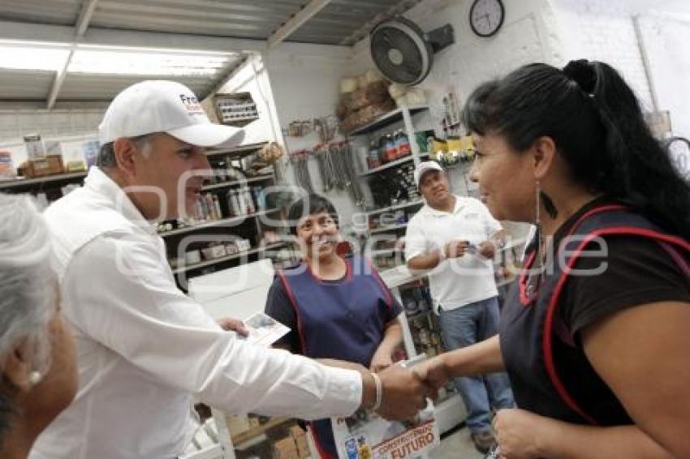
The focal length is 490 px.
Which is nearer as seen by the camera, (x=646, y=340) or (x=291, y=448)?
(x=646, y=340)

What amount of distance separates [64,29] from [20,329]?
4.60 meters

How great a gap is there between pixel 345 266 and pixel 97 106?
5.05 metres

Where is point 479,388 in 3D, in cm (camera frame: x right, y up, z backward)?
(98, -116, -362)

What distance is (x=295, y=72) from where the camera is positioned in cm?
600

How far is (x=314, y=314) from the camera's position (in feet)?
6.94

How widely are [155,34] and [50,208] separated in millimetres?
4055

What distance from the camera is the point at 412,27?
5.01 m

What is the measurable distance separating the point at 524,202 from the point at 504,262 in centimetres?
312

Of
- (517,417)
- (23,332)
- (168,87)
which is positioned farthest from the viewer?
(168,87)

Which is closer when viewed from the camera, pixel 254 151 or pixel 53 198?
pixel 53 198

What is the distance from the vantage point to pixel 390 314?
2.34 m

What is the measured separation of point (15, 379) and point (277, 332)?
126 centimetres

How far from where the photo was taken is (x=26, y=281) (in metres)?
0.67

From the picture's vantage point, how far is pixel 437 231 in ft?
12.2

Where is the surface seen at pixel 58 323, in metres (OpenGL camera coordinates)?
(-0.45, -0.15, -0.78)

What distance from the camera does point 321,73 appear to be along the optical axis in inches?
246

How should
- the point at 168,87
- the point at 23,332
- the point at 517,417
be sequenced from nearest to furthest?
1. the point at 23,332
2. the point at 517,417
3. the point at 168,87

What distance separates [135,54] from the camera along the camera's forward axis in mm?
4898

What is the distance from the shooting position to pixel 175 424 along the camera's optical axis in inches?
56.6

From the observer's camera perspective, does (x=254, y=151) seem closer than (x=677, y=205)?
No

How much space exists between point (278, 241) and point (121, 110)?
389 cm

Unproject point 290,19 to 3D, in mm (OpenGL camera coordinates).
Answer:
(-583, 2233, -5266)
